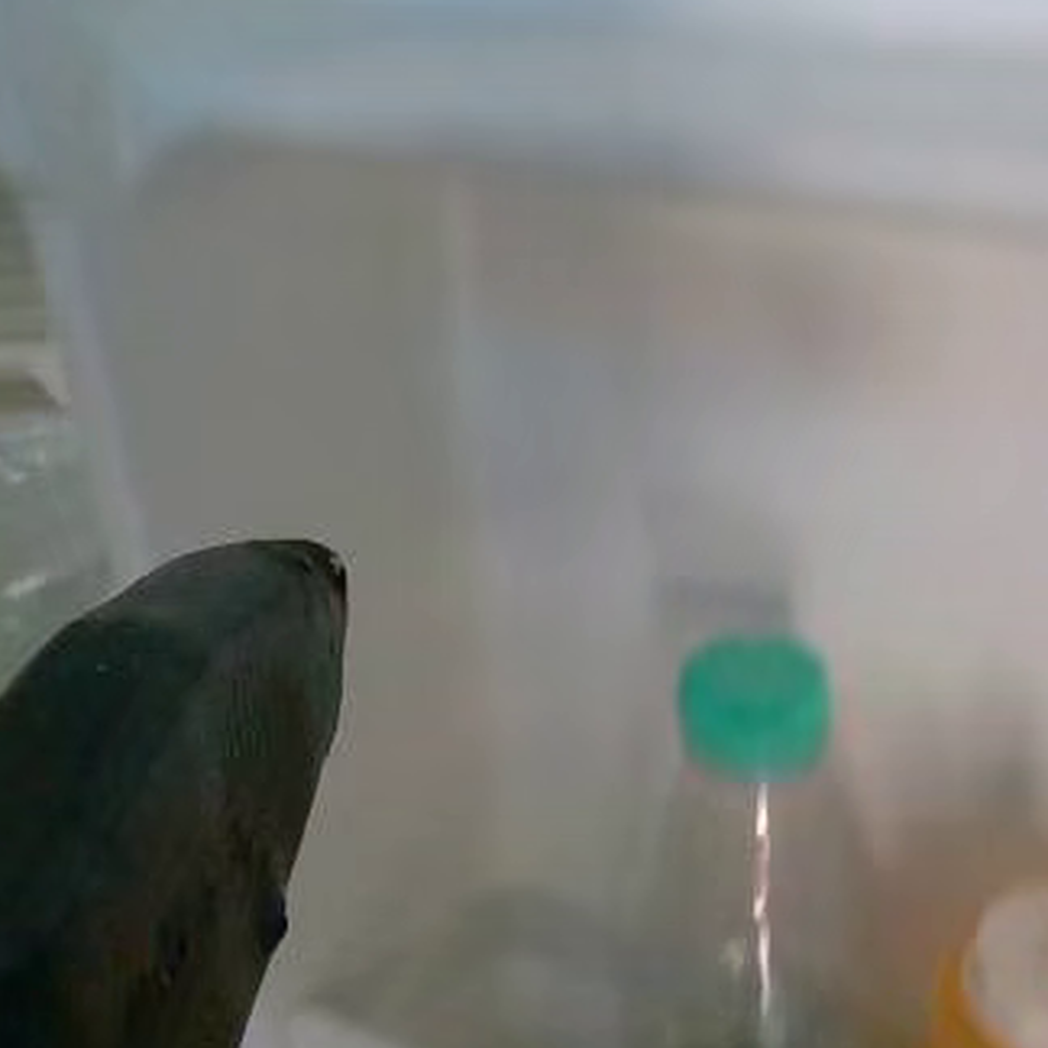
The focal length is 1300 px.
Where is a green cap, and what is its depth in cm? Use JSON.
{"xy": [755, 693], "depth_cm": 23.9}
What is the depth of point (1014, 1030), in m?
0.24
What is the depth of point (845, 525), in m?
0.26
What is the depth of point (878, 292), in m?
0.23
